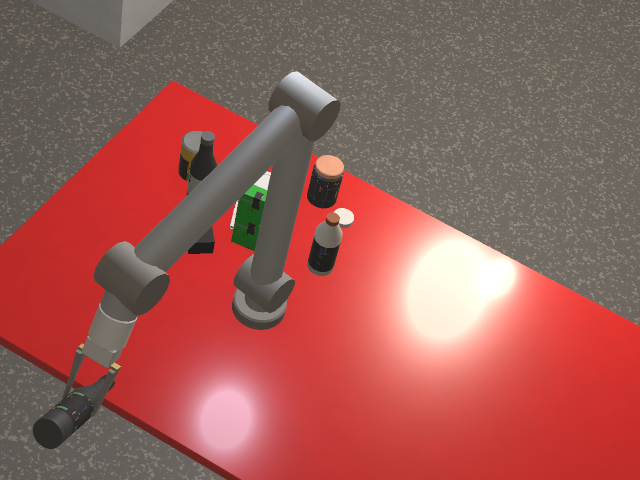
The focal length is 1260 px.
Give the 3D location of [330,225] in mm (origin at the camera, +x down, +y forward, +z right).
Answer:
(-32, 2796, 23)

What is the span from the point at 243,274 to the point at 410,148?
163.2 centimetres

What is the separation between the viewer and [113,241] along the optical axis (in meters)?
2.868

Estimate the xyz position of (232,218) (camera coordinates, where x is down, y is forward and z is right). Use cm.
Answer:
(-5.0, 295.9, -20.5)

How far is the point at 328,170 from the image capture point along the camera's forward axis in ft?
9.710

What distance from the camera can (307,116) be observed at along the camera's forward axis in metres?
2.295

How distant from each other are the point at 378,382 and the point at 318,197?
0.507 metres

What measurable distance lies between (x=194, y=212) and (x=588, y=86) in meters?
2.691

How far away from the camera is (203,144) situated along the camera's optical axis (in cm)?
281.2

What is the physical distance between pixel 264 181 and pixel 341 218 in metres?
0.210

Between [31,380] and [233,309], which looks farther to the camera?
[31,380]

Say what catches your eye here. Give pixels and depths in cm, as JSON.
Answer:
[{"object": "box", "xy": [249, 217], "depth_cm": 284.4}]

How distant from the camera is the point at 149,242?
2.224 metres

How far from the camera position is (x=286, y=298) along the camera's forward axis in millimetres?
2765

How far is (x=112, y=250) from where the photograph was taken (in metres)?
2.212

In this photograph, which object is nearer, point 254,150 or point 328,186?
point 254,150

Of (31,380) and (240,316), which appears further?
(31,380)

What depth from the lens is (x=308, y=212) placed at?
302.6cm
